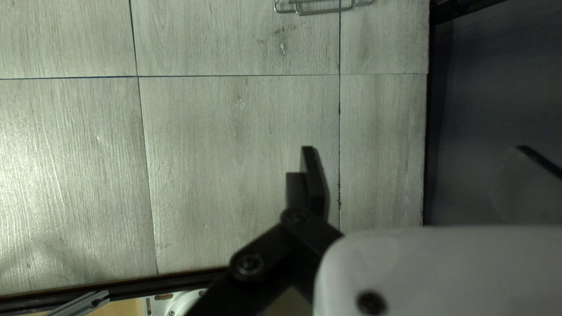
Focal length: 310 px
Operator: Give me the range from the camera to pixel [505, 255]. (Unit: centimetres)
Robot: 7.5
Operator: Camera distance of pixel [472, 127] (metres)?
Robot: 0.546
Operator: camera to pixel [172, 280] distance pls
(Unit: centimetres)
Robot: 50.4
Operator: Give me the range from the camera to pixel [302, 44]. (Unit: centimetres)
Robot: 49.1
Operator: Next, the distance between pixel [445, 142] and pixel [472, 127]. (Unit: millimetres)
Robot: 63
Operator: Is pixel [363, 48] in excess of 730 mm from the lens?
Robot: no
